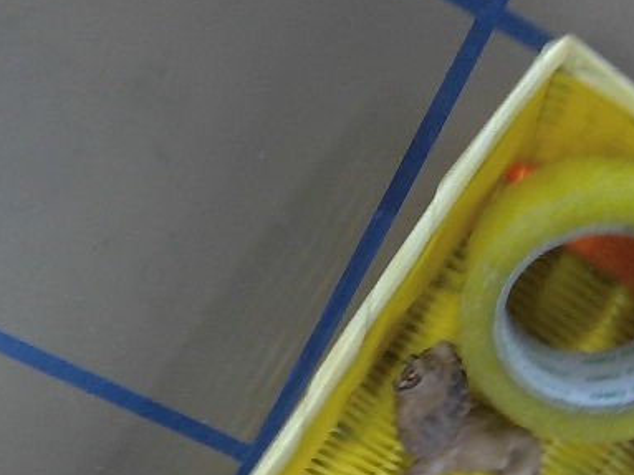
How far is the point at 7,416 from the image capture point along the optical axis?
35.6 cm

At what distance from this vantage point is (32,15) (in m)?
0.336

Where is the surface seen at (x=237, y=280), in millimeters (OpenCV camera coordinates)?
(-38, 20, 363)

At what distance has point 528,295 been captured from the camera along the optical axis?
0.375 m

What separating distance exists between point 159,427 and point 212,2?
7.88 inches

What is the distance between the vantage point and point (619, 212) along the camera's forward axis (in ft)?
0.971

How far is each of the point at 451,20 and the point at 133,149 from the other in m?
0.155

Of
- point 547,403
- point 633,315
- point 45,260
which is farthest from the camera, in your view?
point 633,315

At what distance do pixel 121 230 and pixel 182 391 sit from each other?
8.3 cm

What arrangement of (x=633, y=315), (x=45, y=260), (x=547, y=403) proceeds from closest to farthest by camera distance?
(x=547, y=403)
(x=45, y=260)
(x=633, y=315)

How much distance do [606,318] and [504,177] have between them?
9.2 cm

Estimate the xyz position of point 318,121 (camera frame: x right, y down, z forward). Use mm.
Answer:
(0, -53, 359)

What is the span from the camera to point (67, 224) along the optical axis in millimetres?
349

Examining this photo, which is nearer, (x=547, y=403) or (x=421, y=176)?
(x=547, y=403)

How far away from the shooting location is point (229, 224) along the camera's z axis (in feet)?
1.178

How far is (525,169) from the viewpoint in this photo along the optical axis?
1.157 ft

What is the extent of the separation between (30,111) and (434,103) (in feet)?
0.601

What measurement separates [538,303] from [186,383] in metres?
0.174

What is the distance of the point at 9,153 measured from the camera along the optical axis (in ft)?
1.120

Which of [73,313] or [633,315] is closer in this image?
[73,313]

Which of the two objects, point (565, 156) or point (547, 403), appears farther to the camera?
point (565, 156)

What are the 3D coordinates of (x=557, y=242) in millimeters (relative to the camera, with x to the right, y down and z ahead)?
(92, 2, 305)

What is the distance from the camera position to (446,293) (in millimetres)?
369
